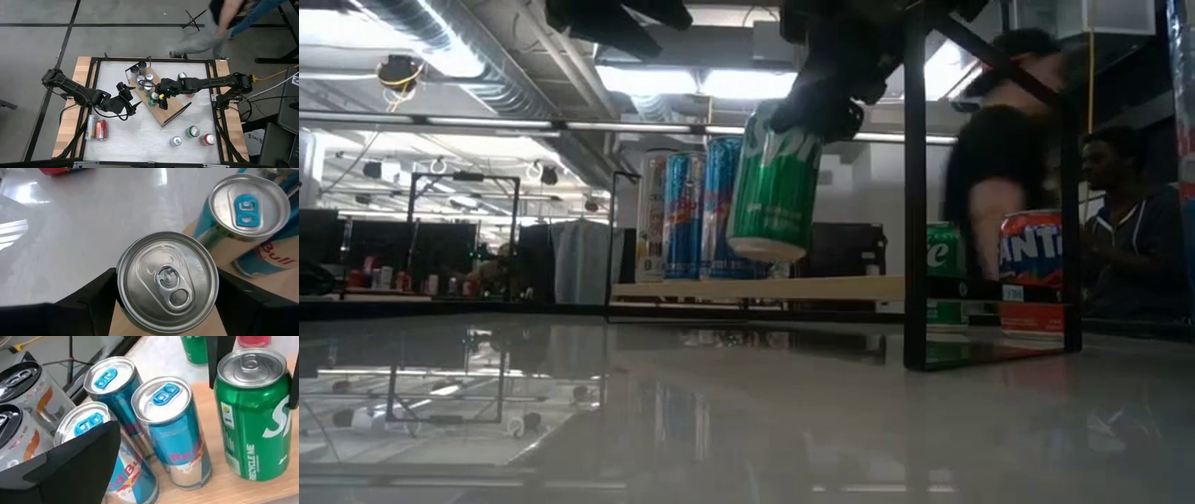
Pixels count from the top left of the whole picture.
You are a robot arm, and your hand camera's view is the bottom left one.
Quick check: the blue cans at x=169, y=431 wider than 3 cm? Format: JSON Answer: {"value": true}
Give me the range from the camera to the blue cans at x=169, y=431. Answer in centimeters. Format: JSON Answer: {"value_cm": 21}
